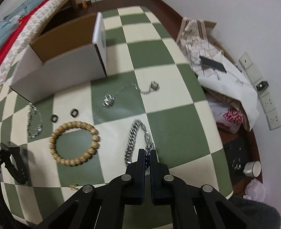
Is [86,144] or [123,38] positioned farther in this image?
[123,38]

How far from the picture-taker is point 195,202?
5.4 cm

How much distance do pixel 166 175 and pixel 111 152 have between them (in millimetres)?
102

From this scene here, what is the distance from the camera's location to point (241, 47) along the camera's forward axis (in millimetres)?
465

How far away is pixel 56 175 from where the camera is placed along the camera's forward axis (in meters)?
0.142

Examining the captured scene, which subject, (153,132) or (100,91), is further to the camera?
(100,91)

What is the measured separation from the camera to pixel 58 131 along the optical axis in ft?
0.531

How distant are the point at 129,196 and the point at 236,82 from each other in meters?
0.630

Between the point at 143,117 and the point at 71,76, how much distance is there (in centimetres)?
13.7

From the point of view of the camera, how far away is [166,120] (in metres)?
0.172

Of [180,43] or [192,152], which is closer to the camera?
[192,152]

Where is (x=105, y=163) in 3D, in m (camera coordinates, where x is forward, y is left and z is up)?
(0.152, 0.047, -0.064)

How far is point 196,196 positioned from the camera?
5.4 centimetres

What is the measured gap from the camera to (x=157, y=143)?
0.528 ft

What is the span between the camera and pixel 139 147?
0.159 m

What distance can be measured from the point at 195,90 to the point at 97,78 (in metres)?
0.164

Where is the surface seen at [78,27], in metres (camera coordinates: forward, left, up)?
(0.192, 0.132, 0.184)
